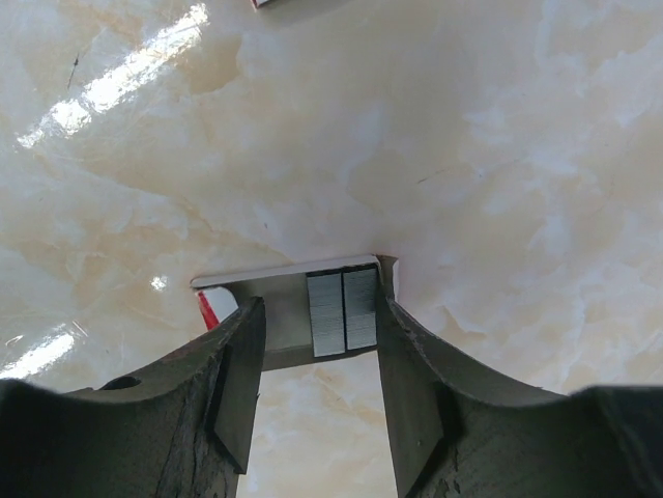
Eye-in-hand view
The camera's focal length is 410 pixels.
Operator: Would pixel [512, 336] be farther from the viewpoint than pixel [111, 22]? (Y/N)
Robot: Y
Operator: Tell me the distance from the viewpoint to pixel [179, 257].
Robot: 14.3 cm
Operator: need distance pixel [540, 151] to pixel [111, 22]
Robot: 14.4 cm
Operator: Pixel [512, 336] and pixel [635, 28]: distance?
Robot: 12.3 cm
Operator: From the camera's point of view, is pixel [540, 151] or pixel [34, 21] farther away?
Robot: Pixel [540, 151]
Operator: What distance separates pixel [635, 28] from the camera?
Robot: 13.4 cm
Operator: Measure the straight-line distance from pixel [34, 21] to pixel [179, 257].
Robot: 7.8 cm
